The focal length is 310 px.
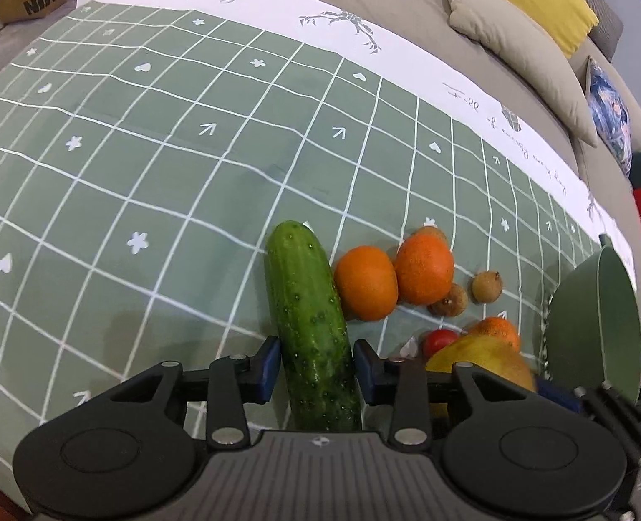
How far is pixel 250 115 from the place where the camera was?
0.725 ft

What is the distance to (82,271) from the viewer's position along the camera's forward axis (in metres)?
0.146

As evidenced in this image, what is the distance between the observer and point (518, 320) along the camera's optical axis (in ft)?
0.806

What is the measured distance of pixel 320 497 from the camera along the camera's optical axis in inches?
1.69

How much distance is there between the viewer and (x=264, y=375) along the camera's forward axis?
0.335 ft

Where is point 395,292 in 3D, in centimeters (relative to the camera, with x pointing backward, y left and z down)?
(-17.3, -4.3, 1.8)

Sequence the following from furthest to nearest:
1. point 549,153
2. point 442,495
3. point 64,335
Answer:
point 549,153
point 64,335
point 442,495

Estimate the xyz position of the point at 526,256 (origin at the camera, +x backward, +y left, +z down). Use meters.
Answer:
(-0.278, -0.218, -0.006)

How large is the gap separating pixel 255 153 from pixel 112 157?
4.12 inches

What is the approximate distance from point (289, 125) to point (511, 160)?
298mm

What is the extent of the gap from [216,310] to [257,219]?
6.3cm

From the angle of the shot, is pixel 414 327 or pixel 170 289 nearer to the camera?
pixel 170 289

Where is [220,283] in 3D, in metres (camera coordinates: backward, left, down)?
(-0.173, 0.058, 0.013)

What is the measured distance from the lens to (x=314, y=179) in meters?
0.219

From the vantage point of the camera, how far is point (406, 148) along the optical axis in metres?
0.264

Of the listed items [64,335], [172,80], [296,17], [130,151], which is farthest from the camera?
[296,17]

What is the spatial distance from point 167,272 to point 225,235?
4.2cm

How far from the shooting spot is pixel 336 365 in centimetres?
13.8

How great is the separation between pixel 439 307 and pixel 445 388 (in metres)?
0.124

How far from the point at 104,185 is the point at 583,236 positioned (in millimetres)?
602

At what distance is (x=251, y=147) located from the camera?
8.28 inches

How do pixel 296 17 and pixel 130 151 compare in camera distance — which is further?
pixel 296 17

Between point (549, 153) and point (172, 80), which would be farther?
point (549, 153)
